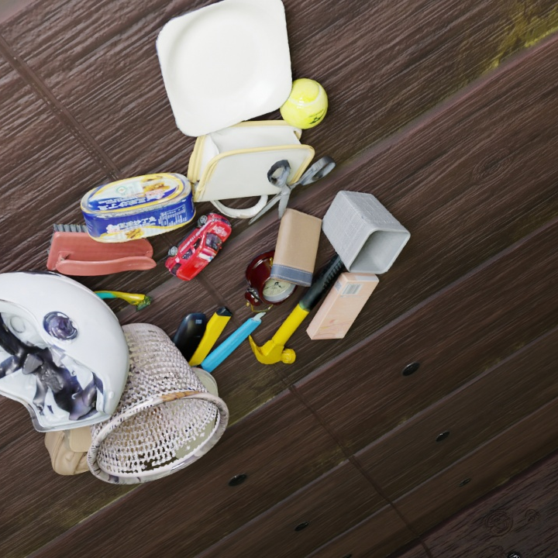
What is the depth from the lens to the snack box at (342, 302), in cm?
137.3
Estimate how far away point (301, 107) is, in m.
0.92
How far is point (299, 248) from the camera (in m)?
1.13
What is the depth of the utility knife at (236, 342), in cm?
130.7
